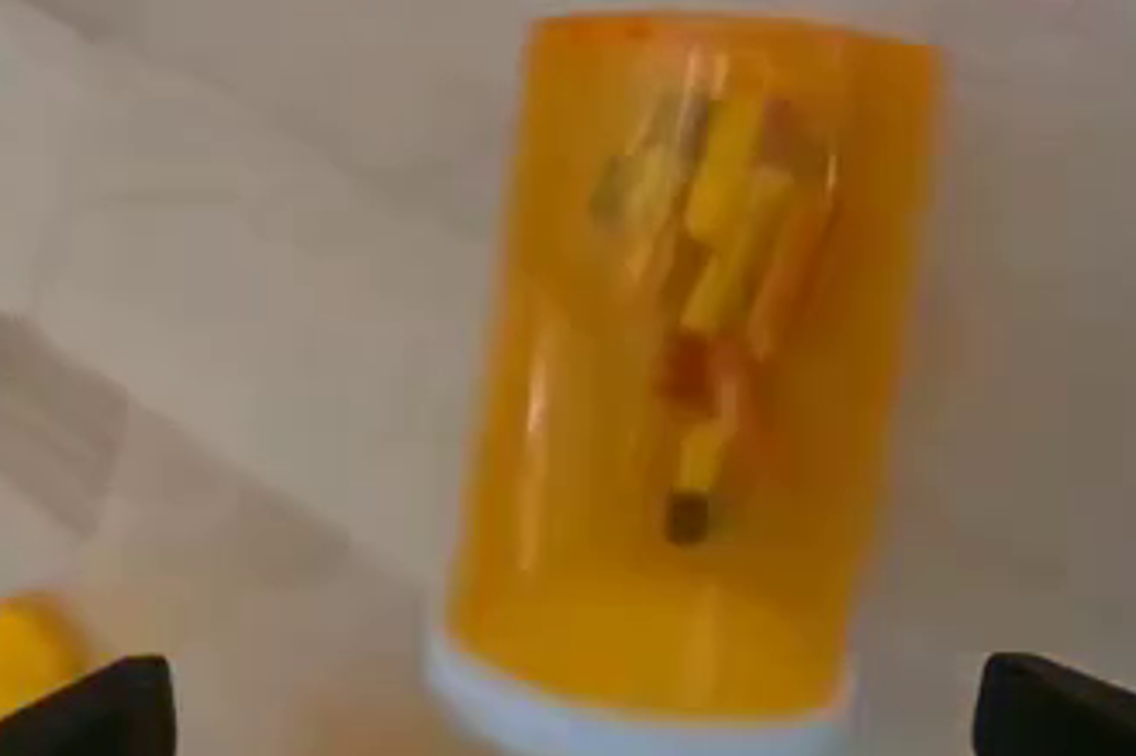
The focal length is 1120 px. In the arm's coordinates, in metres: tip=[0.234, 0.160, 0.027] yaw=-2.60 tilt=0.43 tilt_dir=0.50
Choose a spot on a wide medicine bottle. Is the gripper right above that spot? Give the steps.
Wide medicine bottle: at (695, 346)
Spot straight below the gripper: (571, 696)
Error right in the picture ≈ 0.006 m
Error up in the picture ≈ 0.031 m
Picture right, in the arm's axes = (cos(yaw), sin(yaw)) = (cos(-2.60), sin(-2.60)) = (-0.857, -0.516)
Picture up, in the arm's axes = (-sin(yaw), cos(yaw)) = (0.516, -0.857)
Move = error right × picture right + error up × picture up = 0.006 × (-0.857, -0.516) + 0.031 × (0.516, -0.857) = (0.011, -0.030) m
Target = tip + move = (0.234, 0.160) + (0.011, -0.030) = (0.245, 0.130) m
Distance to move = √(0.011² + (-0.030)²) = 0.032 m
Lined up (within 0.02 m)? 0.032 ≥ 0.02, so no
